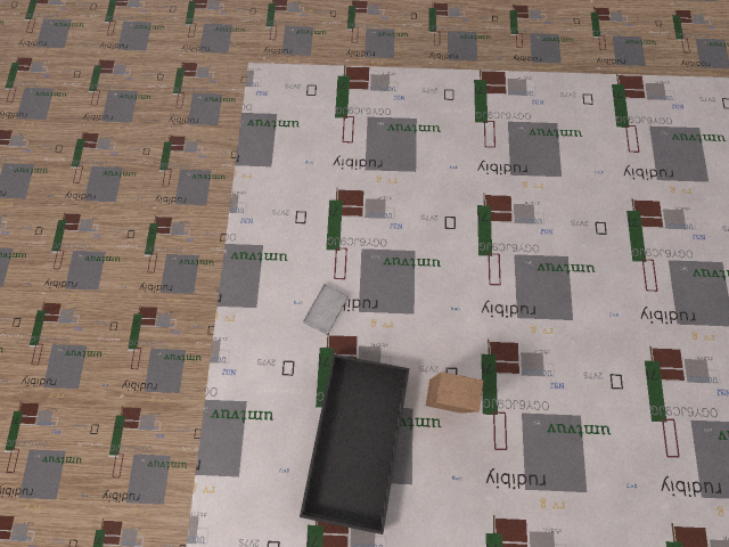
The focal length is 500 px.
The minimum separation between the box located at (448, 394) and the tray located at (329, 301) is 20.4 centimeters.
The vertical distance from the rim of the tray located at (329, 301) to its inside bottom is 0.8 centimeters.
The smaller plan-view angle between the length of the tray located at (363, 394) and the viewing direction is 11°.
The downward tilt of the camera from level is 73°.
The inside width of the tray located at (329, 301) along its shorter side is 4.9 centimeters.
